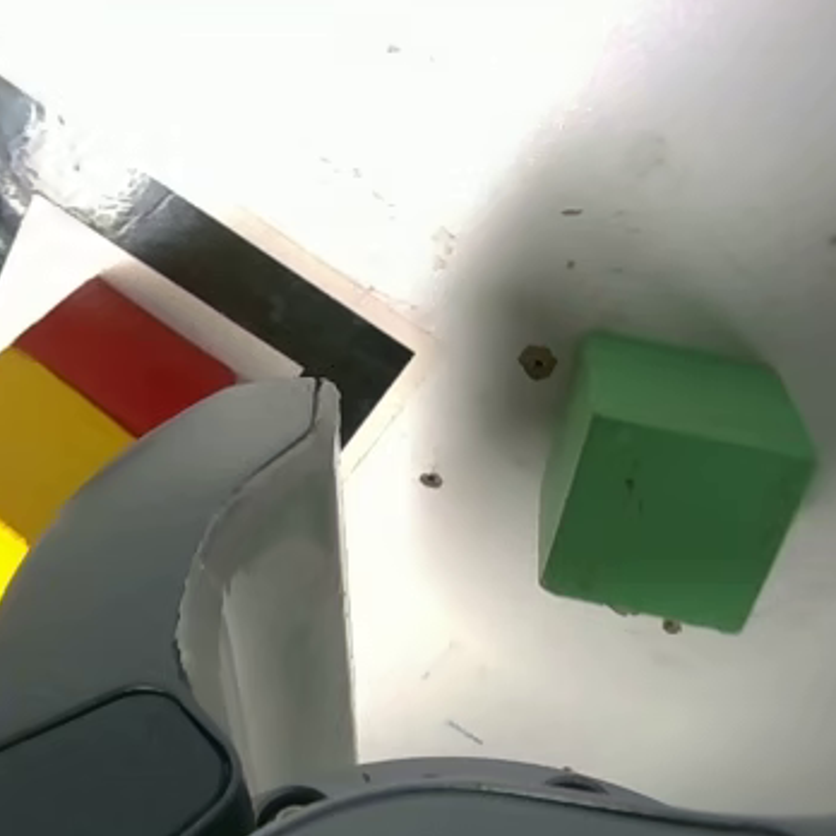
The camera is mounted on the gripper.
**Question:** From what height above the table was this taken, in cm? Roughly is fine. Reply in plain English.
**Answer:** The camera is at 19 centimeters.

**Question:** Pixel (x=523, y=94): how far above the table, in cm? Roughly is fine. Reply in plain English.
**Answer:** Its height is 0 centimeters.

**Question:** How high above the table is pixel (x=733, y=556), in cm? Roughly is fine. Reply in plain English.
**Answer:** It's 4 centimeters up.

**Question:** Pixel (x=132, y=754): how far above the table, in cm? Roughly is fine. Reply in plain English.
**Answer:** Its height is 15 centimeters.

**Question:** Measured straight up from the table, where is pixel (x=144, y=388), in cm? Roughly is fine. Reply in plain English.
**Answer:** It's 3 centimeters up.

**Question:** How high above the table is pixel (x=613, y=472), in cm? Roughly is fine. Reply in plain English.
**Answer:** Its height is 4 centimeters.

